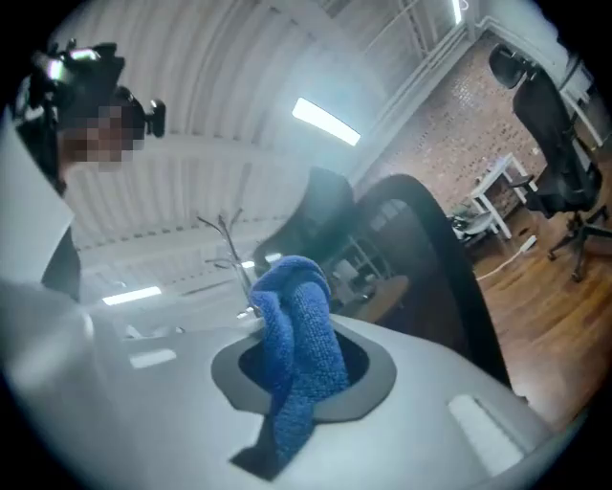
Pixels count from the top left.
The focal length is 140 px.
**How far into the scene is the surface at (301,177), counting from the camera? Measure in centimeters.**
About 270.9 cm

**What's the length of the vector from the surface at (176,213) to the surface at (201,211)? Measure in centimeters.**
About 40.1 cm

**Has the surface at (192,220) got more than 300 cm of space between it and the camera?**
No

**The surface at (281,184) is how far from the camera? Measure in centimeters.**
About 260.4 cm

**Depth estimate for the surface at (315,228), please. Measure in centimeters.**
About 34.5 cm

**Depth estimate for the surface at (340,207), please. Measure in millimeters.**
About 288 mm

